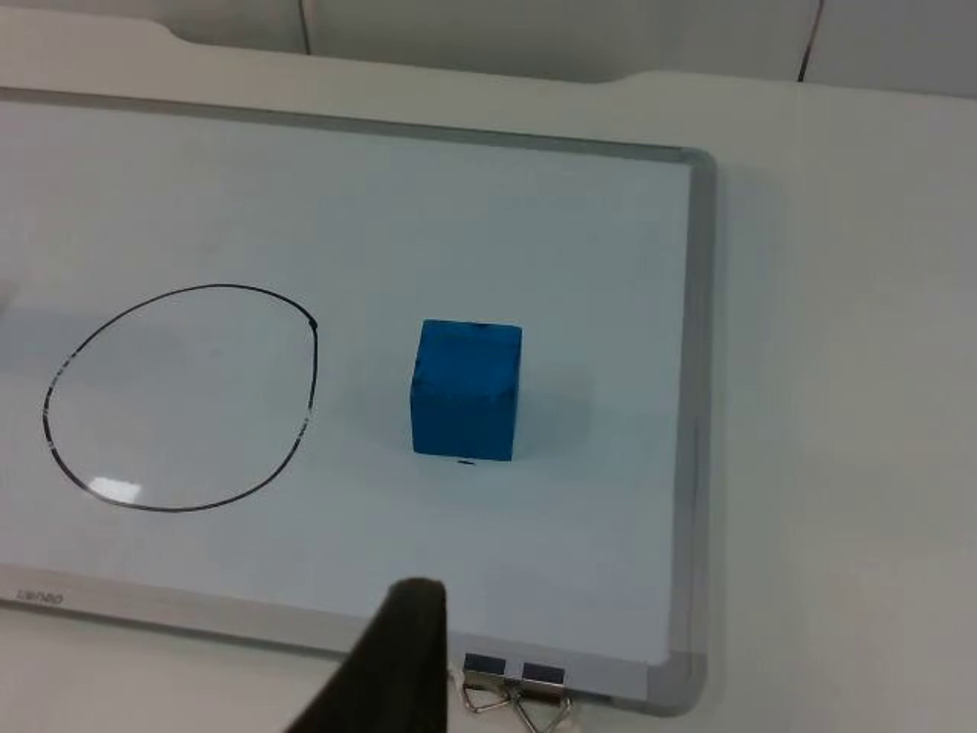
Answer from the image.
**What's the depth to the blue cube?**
Approximately 432 mm.

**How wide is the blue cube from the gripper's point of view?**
Best guess: 51 mm.

